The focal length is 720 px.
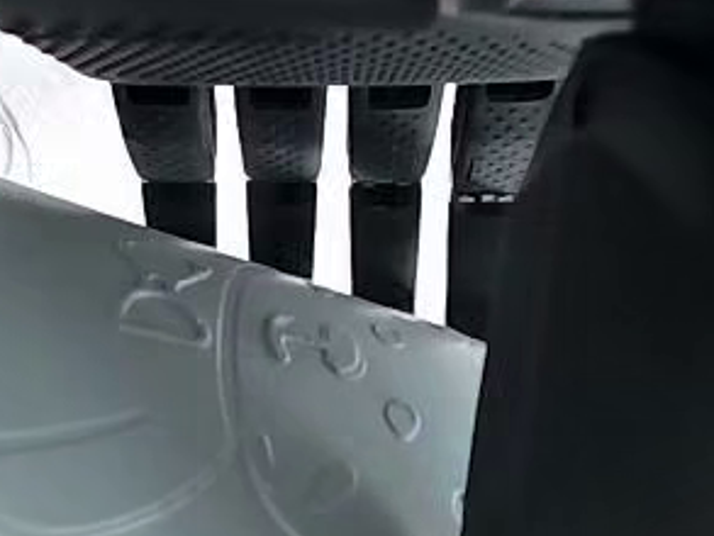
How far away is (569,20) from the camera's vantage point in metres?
0.06

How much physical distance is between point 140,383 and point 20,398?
1.1cm

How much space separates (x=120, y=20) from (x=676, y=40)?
0.148 feet

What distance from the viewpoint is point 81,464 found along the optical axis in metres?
0.07

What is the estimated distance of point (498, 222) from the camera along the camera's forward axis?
13.3cm

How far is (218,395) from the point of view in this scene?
0.247 feet

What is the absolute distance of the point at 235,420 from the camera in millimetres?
75

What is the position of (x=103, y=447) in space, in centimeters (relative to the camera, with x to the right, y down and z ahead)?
(-2.5, 1.7, 6.8)

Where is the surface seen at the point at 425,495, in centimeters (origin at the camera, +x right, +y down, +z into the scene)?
(0.7, 2.4, 7.8)

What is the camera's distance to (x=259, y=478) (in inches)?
2.85

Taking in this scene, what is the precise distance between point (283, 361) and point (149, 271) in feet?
0.06

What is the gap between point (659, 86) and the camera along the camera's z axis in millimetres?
49

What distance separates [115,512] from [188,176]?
80mm

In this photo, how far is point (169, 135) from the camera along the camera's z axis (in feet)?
0.40

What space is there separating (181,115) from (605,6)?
78 millimetres

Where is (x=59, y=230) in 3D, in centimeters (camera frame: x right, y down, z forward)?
(-3.3, -0.4, 7.9)

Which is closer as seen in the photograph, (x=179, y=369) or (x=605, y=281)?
(x=605, y=281)

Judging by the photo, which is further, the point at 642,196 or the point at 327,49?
the point at 327,49

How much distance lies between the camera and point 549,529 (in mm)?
58

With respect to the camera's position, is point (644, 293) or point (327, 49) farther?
point (327, 49)

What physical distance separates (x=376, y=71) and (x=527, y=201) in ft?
0.09
